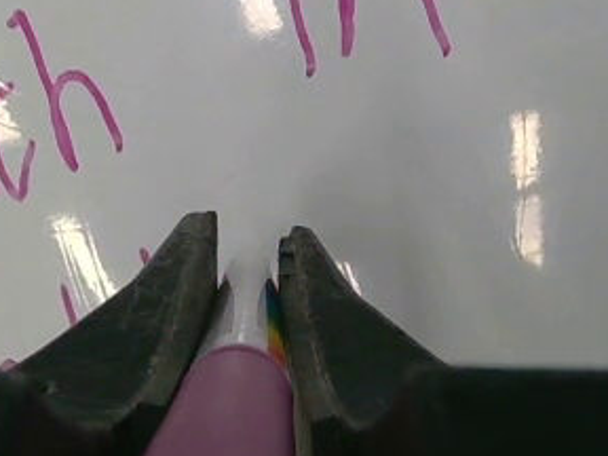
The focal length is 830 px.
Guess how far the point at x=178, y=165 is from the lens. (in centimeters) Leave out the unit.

21.7

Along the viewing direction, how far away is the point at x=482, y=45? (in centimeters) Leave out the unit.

20.0

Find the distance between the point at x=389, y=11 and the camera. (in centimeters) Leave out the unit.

20.1

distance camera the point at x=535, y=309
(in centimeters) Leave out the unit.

21.4

